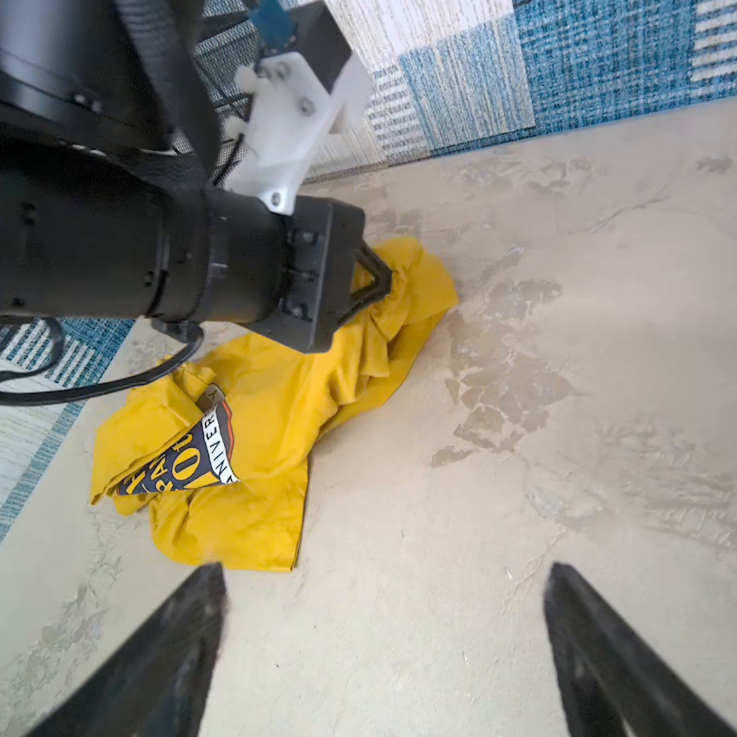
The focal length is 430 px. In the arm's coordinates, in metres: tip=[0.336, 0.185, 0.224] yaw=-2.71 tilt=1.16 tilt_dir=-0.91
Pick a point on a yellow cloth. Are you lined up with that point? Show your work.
Yellow cloth: at (291, 393)
Where the gripper would land if lowered straight down: (551, 652)
Offset right in the image ≈ -0.175 m
Offset up in the image ≈ 0.187 m
Image right, in the arm's axes = (cos(yaw), sin(yaw)) = (cos(-2.71), sin(-2.71)) = (-0.908, -0.418)
Image up, in the arm's axes = (-sin(yaw), cos(yaw)) = (0.418, -0.908)
Move = offset right × image right + offset up × image up = -0.175 × (-0.908, -0.418) + 0.187 × (0.418, -0.908) = (0.237, -0.097) m
Goal = tip + move = (0.336, 0.185) + (0.237, -0.097) = (0.573, 0.088) m
Distance to move = √(0.237² + (-0.097)²) = 0.256 m
Lined up (within 0.02 m)? 0.256 ≥ 0.02, so no
